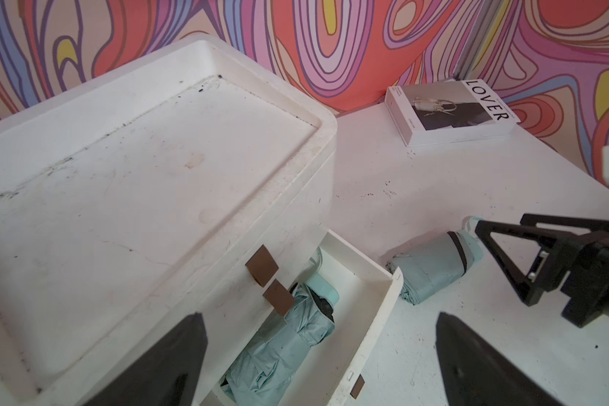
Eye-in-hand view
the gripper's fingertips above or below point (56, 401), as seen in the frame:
above
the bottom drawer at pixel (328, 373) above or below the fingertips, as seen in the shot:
below
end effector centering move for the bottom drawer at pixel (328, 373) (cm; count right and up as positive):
(1.2, -25.8)
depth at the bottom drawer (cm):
32.2
